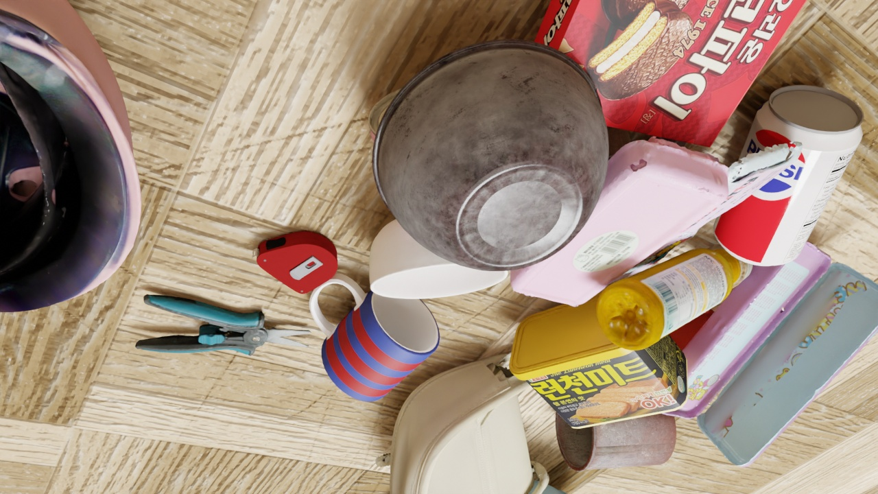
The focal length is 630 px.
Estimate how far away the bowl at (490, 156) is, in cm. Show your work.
Edges: (372, 154), (608, 154)
True size ≈ 13.6 cm
Size in the image = 608 - 372 = 236 px
Depth = focal length * true size / size in the image = 630 * 13.6 / 236 = 36.3 cm
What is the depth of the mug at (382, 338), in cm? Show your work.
Edges: (314, 320), (436, 321)
True size ≈ 10.6 cm
Size in the image = sqrt((436 - 314)^2 + (321 - 320)^2) = 122 px
Depth = focal length * true size / size in the image = 630 * 10.6 / 122 = 54.7 cm
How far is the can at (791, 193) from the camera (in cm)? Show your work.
Edges: (829, 89), (738, 258)
True size ≈ 14.9 cm
Size in the image = sqrt((829 - 738)^2 + (258 - 89)^2) = 192 px
Depth = focal length * true size / size in the image = 630 * 14.9 / 192 = 48.9 cm
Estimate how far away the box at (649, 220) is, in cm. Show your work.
Edges: (551, 301), (783, 143)
True size ≈ 21.2 cm
Size in the image = sqrt((783 - 551)^2 + (301 - 143)^2) = 281 px
Depth = focal length * true size / size in the image = 630 * 21.2 / 281 = 47.5 cm
